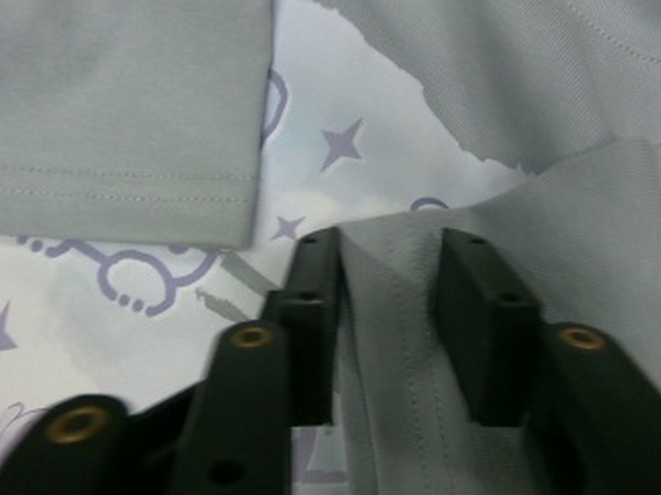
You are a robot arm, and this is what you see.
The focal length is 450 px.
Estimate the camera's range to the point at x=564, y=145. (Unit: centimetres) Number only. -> 9.4
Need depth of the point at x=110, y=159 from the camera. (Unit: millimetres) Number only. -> 116
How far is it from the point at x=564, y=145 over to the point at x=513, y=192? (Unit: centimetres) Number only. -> 1.6
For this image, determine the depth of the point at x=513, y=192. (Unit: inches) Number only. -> 3.7
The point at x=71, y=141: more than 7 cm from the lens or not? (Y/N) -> Y
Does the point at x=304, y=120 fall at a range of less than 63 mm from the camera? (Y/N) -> N
